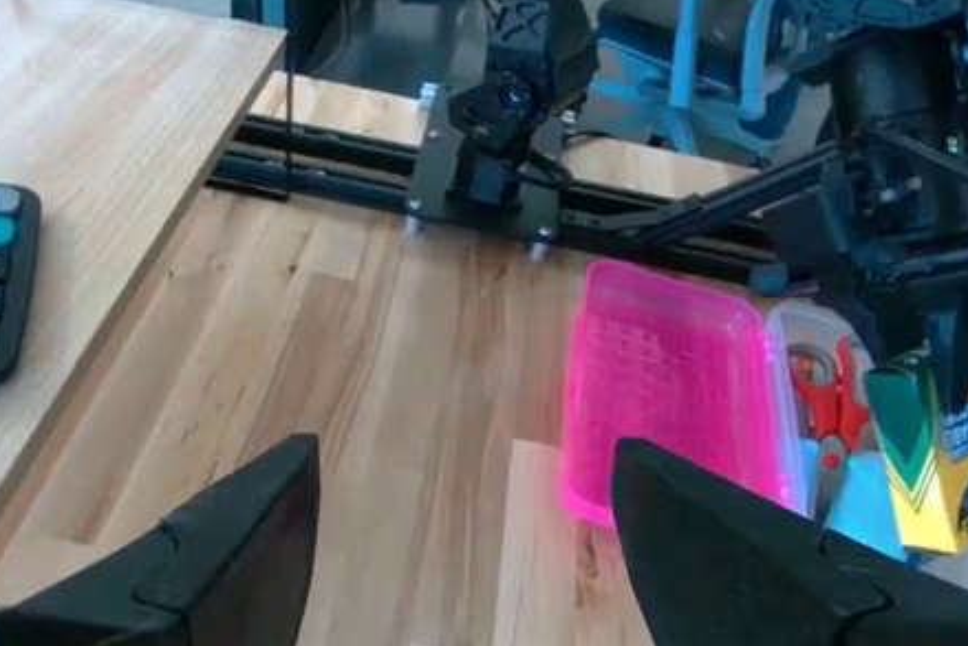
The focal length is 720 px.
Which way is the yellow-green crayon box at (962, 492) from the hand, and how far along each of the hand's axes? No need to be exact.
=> right: 28 cm, down: 15 cm and forward: 24 cm
